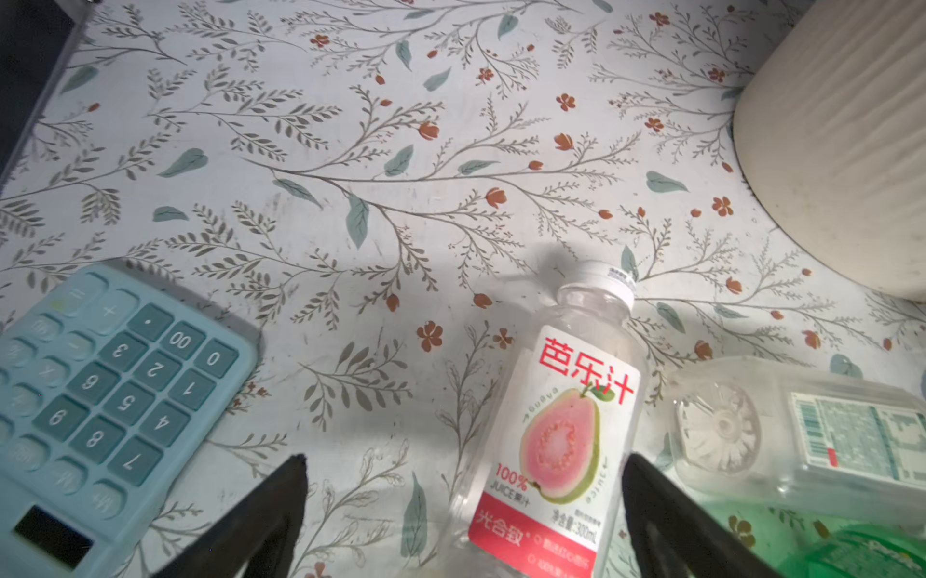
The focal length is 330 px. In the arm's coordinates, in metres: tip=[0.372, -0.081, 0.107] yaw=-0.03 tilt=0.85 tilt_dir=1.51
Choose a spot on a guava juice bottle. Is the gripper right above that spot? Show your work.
Guava juice bottle: pixel (535, 502)
Going straight down, the gripper lands at: (453, 455)
Offset right in the picture ≈ 0.032 m
Offset up in the picture ≈ -0.014 m
Picture right, in the arm's axes = (cos(yaw), sin(yaw)) = (cos(-0.03), sin(-0.03)) = (1.000, -0.030)
Picture up, in the arm's axes = (-sin(yaw), cos(yaw)) = (0.030, 1.000)
Move = offset right × picture right + offset up × picture up = 0.032 × (1.000, -0.030) + (-0.014) × (0.030, 1.000) = (0.032, -0.015) m
Goal = tip + move = (0.372, -0.081) + (0.032, -0.015) = (0.404, -0.096) m
Length of the move = √(0.032² + (-0.015)²) = 0.035 m
Lined up (within 0.02 m)? 0.035 ≥ 0.02, so no
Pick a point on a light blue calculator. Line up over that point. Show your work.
Light blue calculator: pixel (123, 374)
Going straight down, the gripper lands at: (453, 455)
Offset right in the picture ≈ -0.170 m
Offset up in the picture ≈ 0.038 m
Picture right, in the arm's axes = (cos(yaw), sin(yaw)) = (cos(-0.03), sin(-0.03)) = (1.000, -0.030)
Picture up, in the arm's axes = (-sin(yaw), cos(yaw)) = (0.030, 1.000)
Move = offset right × picture right + offset up × picture up = -0.170 × (1.000, -0.030) + 0.038 × (0.030, 1.000) = (-0.169, 0.043) m
Goal = tip + move = (0.372, -0.081) + (-0.169, 0.043) = (0.203, -0.038) m
Length of the move = √((-0.169)² + 0.043²) = 0.174 m
Lined up before the move (within 0.02 m)? 0.174 ≥ 0.02, so no
